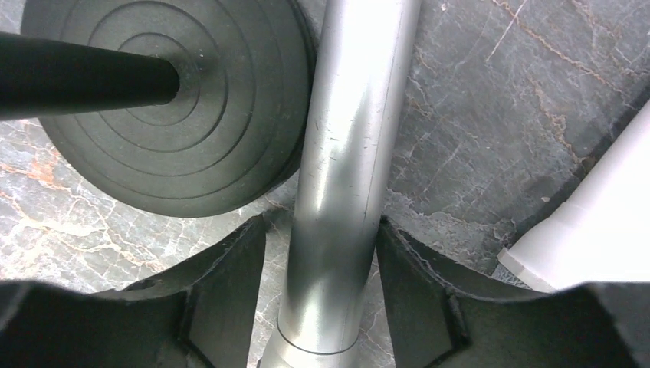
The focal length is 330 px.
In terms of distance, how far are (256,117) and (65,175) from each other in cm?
9.7

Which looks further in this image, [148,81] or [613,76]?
[613,76]

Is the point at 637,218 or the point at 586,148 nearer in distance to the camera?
the point at 637,218

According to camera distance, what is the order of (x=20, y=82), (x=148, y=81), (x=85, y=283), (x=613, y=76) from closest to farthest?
1. (x=20, y=82)
2. (x=148, y=81)
3. (x=613, y=76)
4. (x=85, y=283)

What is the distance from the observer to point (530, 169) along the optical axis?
0.143m

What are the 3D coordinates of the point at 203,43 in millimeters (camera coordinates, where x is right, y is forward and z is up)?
(-43, 119, 51)

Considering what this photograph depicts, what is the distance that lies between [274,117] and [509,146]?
0.100m

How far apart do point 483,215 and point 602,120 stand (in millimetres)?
61

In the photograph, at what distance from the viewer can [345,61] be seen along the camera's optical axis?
4.19 inches

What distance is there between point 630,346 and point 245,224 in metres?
0.115

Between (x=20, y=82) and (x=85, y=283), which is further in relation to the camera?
(x=85, y=283)

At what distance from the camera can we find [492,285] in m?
0.074

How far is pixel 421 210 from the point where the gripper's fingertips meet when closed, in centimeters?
4.7

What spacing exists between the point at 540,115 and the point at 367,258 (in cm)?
9.3

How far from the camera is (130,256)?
0.527 feet

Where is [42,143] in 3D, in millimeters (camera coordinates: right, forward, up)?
(-125, 146, 18)

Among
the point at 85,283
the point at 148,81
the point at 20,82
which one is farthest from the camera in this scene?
the point at 85,283

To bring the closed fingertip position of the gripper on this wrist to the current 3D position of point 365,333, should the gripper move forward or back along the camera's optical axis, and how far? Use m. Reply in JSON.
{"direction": "forward", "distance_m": 0.021}

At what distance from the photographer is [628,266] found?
4.48 inches

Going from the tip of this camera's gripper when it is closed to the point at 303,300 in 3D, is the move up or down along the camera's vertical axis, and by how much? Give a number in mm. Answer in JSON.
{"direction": "down", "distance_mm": 28}

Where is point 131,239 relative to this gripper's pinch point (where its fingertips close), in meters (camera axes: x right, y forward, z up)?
(-0.090, 0.008, -0.009)

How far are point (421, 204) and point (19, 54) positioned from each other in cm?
13.8

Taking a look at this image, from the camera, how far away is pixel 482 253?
0.510 ft

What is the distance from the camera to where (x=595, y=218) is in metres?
0.119

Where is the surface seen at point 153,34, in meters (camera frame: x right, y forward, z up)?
(-0.061, 0.118, 0.054)

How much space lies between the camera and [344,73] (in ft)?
0.351

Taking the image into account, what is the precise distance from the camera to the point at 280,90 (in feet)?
0.409
